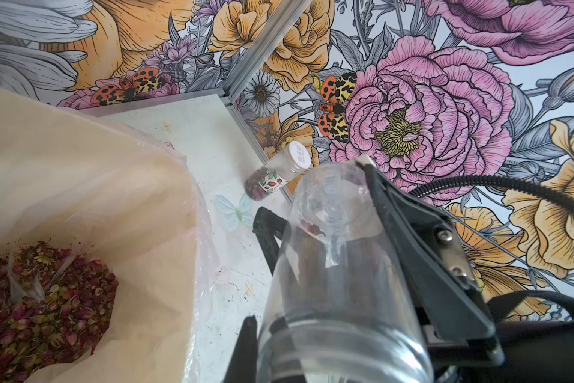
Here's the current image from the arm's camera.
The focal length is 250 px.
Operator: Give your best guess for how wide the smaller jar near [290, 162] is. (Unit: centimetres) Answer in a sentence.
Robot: From the image, the width of the smaller jar near [290, 162] is estimated at 6.1 centimetres.
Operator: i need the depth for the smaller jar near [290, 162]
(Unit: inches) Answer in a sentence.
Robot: In camera coordinates, the smaller jar near [290, 162] has a depth of 20.5 inches.
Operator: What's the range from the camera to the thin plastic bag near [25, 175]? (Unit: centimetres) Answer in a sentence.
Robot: Measured from the camera, the thin plastic bag near [25, 175] is 21.0 centimetres away.
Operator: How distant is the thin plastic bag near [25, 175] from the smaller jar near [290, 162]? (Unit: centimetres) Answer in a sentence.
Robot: Taking depth into account, the smaller jar near [290, 162] and the thin plastic bag near [25, 175] are 40.1 centimetres apart.
